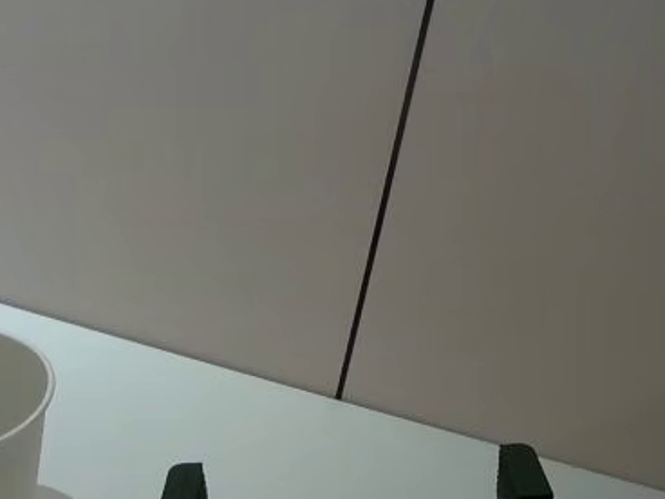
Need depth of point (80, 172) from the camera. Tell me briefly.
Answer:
It's roughly 19.3 inches from the lens.
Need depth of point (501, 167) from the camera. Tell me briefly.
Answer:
It's roughly 16.7 inches from the lens.
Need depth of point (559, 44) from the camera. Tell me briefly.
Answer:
It's roughly 15.3 inches from the lens.
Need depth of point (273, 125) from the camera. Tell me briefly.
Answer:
It's roughly 17.6 inches from the lens.
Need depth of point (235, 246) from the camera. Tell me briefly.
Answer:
It's roughly 19.3 inches from the lens.
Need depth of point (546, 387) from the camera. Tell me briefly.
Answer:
It's roughly 18.9 inches from the lens.
